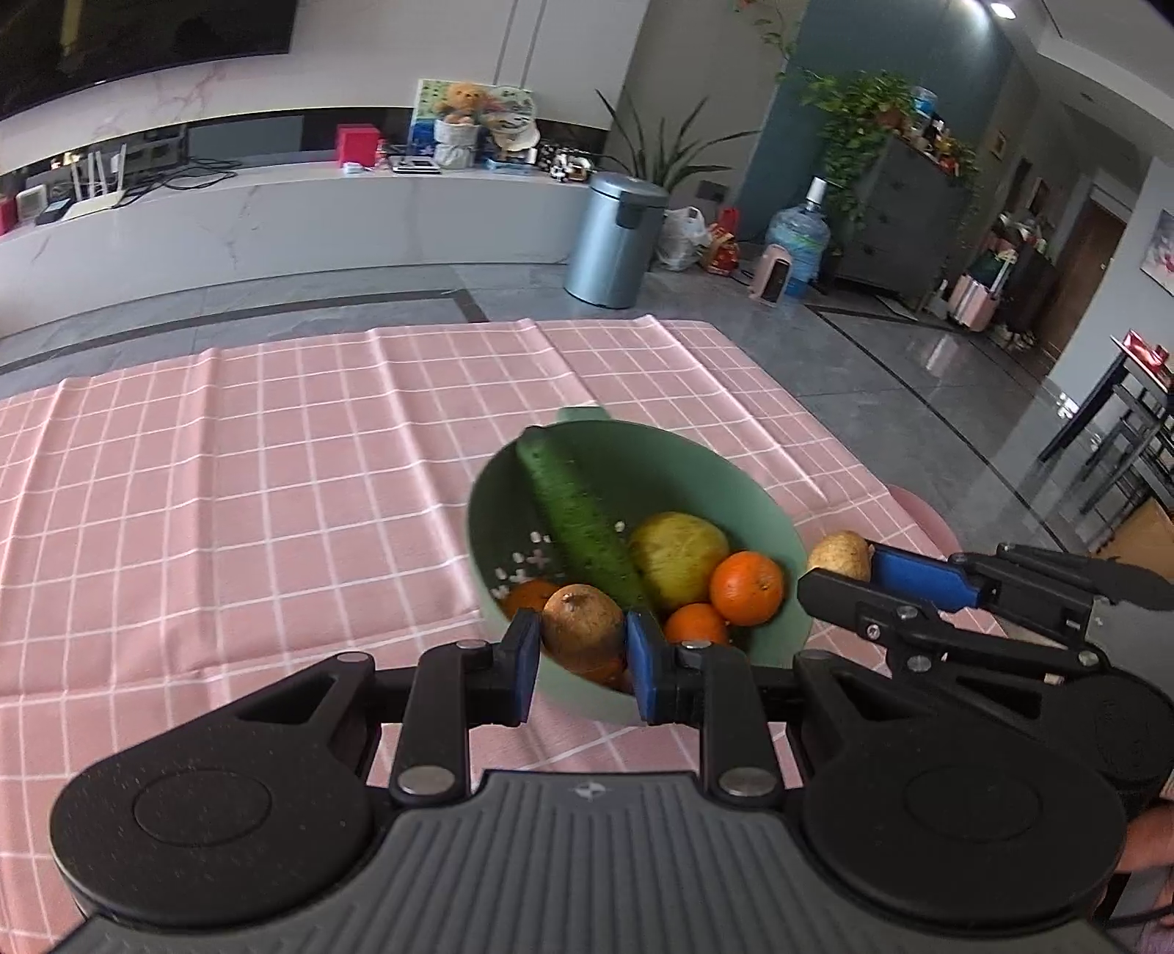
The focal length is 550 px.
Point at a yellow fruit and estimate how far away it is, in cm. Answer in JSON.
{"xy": [679, 551], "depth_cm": 31.5}
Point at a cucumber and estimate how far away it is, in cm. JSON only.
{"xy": [596, 558], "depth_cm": 29.6}
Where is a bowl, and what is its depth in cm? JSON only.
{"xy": [642, 472], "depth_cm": 36.3}
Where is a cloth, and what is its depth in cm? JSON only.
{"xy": [213, 521], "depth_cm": 30.3}
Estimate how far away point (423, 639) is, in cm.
29.4
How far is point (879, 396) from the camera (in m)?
1.752
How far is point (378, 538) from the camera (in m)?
0.336
